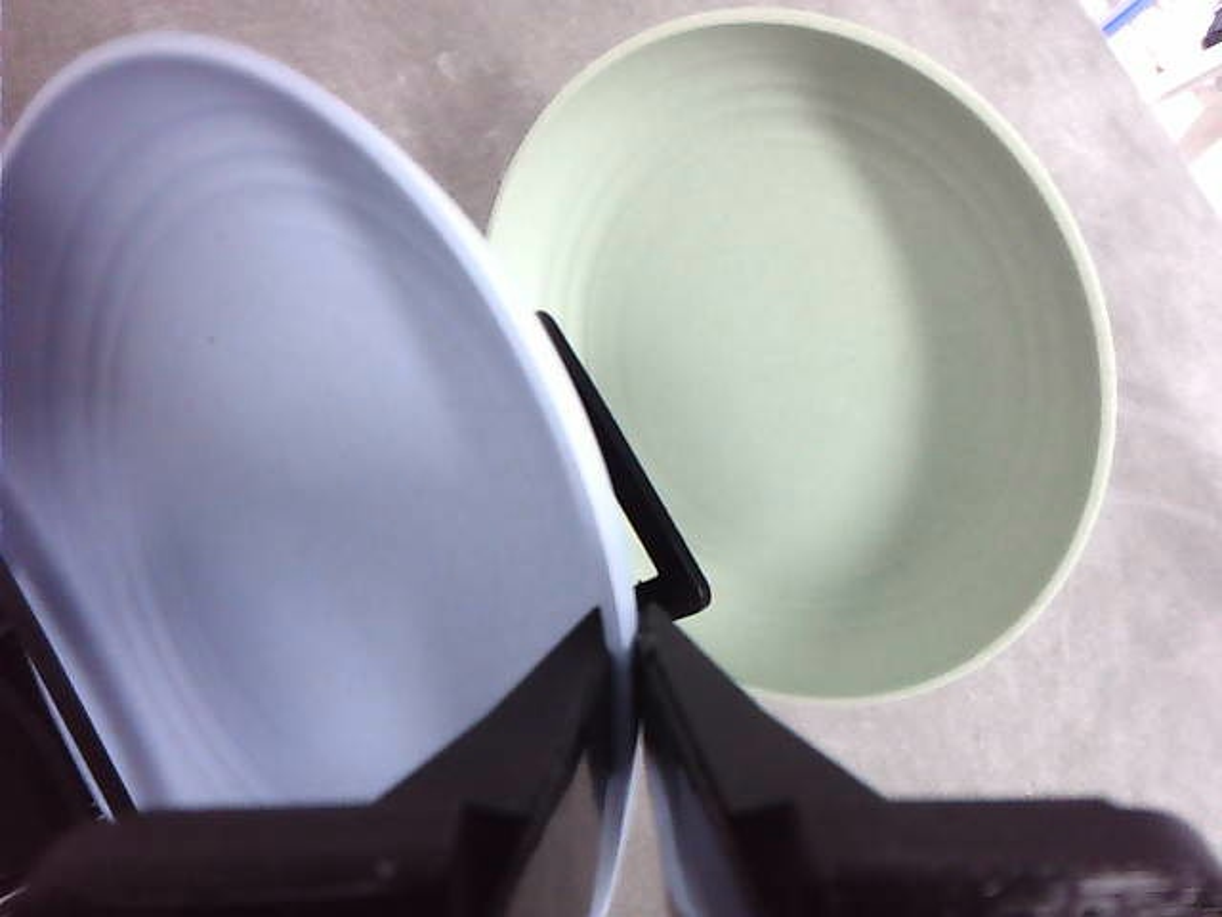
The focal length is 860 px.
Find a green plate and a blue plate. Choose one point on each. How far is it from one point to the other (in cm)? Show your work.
Green plate: at (841, 363), depth ≈ 25.5 cm
Blue plate: at (287, 478), depth ≈ 17.1 cm
Difference across the image ≈ 13.4 cm
Depth difference = 25.5 - 17.1 = 8.4 cm
Straight-line distance = √(difference across the image² + depth difference²) = √(13.4² + 8.4²) = 15.8 cm
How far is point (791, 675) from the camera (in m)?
0.27
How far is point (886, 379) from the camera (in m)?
0.25
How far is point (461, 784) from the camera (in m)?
0.08
